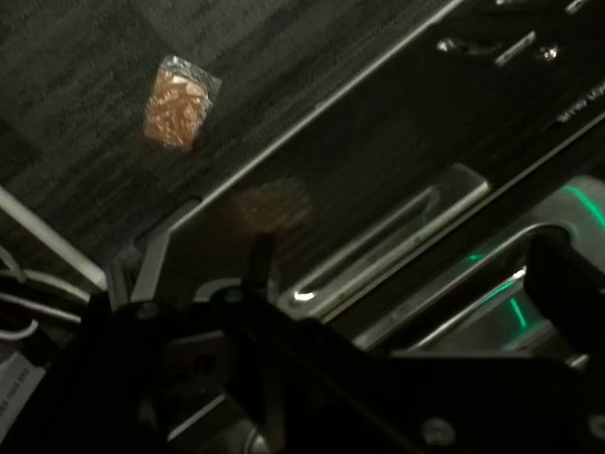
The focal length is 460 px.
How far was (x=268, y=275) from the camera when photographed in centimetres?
13.0

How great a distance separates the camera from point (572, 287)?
0.131 meters

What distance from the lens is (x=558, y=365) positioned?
0.300 feet

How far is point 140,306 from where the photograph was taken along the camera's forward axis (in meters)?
0.107

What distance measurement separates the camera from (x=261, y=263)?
134 millimetres

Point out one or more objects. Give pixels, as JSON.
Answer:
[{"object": "floor", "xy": [62, 82]}]

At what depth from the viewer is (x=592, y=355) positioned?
86mm

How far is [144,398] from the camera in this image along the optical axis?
82 mm

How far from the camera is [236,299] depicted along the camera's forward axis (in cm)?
11.3
